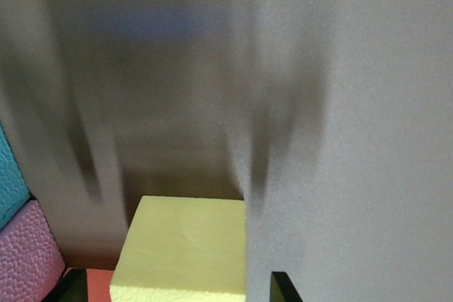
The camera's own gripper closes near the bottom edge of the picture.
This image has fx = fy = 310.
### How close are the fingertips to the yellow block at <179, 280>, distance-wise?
0.041 m from the fingertips.

